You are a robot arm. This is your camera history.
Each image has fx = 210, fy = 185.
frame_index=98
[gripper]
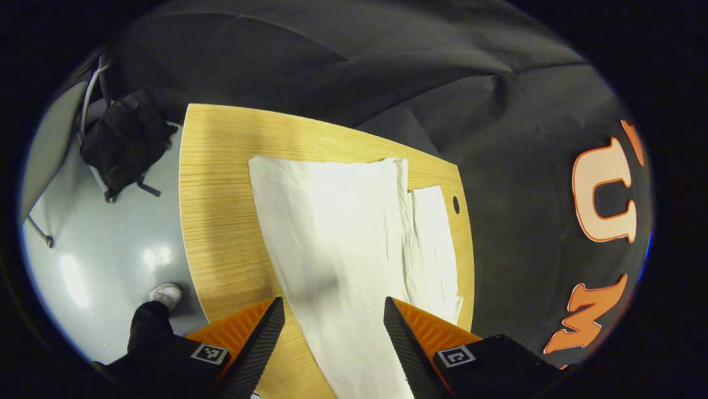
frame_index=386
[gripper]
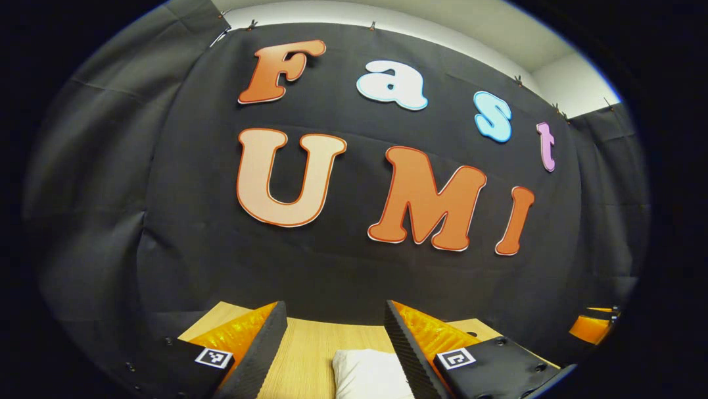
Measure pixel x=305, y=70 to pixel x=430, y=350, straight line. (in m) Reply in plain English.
The distance separating pixel x=305, y=70 and pixel x=430, y=350 is roughly 0.513 metres.
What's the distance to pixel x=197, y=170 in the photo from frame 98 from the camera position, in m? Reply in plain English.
The camera sees pixel x=197, y=170 in the photo from frame 98 at a depth of 0.131 metres.
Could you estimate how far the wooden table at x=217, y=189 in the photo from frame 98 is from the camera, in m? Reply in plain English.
From where the picture was taken, the wooden table at x=217, y=189 in the photo from frame 98 is about 0.141 metres away.
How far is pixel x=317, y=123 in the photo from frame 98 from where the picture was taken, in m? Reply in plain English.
In camera coordinates, pixel x=317, y=123 in the photo from frame 98 has a depth of 0.232 metres.
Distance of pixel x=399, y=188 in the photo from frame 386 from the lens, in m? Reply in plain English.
The scene depth at pixel x=399, y=188 in the photo from frame 386 is 0.414 metres.
